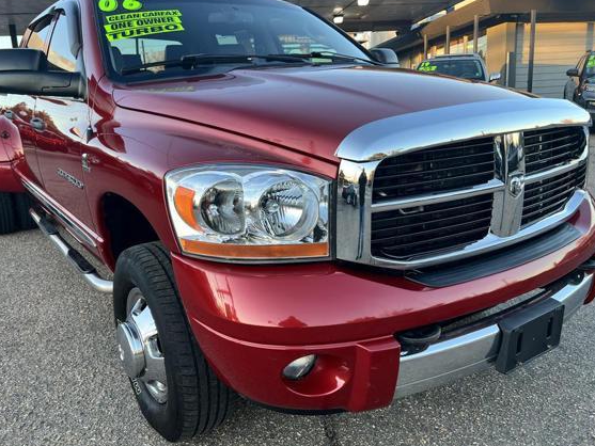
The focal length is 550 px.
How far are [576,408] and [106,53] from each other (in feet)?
8.16

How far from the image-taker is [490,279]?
1.70 meters

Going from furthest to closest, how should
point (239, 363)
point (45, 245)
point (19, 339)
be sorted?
1. point (45, 245)
2. point (19, 339)
3. point (239, 363)

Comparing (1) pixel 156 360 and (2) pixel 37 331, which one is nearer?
(1) pixel 156 360

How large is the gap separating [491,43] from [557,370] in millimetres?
19219

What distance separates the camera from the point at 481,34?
66.2 ft

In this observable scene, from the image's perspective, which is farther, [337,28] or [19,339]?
[337,28]

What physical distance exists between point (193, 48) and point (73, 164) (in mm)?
788

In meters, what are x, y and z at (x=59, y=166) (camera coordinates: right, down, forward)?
(-1.23, -0.29, 2.82)

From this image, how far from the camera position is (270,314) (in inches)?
57.3

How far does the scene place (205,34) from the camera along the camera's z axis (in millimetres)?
2680

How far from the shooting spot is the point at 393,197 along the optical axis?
1.58m

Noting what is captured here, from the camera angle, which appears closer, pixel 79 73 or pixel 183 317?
pixel 183 317

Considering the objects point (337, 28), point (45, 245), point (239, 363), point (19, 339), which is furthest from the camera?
point (45, 245)

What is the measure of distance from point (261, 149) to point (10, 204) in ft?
12.7

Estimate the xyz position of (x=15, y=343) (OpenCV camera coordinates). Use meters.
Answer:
(-1.46, 0.62, 2.81)

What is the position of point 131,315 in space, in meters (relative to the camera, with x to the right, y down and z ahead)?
(-0.61, 0.34, 2.02)

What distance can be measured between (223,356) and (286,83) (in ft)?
3.35

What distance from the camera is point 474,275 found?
169 centimetres

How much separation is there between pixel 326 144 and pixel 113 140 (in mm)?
980

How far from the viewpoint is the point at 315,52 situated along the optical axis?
285 centimetres

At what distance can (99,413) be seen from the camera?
2.21 metres

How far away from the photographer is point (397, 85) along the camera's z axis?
199 centimetres
